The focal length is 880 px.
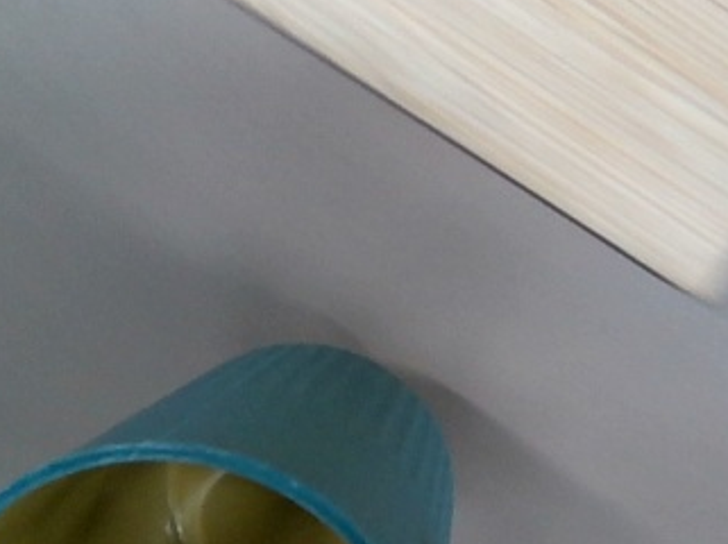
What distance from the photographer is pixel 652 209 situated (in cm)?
22.0

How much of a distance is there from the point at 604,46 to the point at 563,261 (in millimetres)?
58

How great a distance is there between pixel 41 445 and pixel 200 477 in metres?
0.069

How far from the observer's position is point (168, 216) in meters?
0.253

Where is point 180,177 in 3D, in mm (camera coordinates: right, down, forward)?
(-50, -26, 252)

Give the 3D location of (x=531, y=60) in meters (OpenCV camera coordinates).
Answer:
(0.043, -0.054, 0.219)

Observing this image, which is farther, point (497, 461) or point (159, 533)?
point (497, 461)

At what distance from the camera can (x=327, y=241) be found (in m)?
0.248

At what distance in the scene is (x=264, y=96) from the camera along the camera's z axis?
246 millimetres

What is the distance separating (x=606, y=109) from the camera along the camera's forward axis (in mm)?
218

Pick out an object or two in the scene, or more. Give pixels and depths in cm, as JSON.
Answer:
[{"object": "cutting board", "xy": [658, 41], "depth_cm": 21.3}, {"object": "cup", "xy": [284, 463], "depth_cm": 14.0}]

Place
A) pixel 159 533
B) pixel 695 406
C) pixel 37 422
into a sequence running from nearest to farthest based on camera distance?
pixel 159 533 < pixel 695 406 < pixel 37 422

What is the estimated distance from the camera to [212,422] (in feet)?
0.493

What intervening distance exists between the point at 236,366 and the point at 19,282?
8.7 cm

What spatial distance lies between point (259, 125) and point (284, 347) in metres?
0.061

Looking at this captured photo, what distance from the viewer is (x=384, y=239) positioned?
0.804 feet

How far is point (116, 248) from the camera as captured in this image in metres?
0.256

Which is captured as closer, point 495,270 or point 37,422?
point 495,270
